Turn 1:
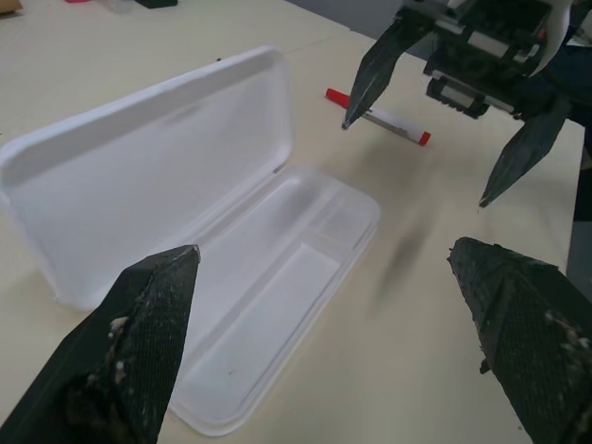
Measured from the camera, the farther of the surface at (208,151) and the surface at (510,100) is the surface at (208,151).
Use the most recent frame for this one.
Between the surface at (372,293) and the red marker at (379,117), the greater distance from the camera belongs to the red marker at (379,117).
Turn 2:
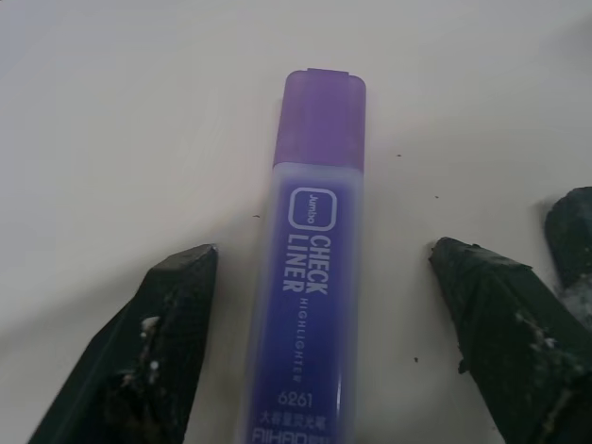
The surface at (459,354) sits 0.097 m from the camera.
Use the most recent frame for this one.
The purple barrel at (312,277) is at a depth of 0.089 m.
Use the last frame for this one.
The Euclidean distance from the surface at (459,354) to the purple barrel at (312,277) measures 0.045 m.
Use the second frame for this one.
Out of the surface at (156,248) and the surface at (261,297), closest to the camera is the surface at (261,297).
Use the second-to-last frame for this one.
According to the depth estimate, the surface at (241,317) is 0.217 m from the camera.
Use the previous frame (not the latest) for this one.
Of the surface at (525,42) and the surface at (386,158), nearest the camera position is the surface at (525,42).
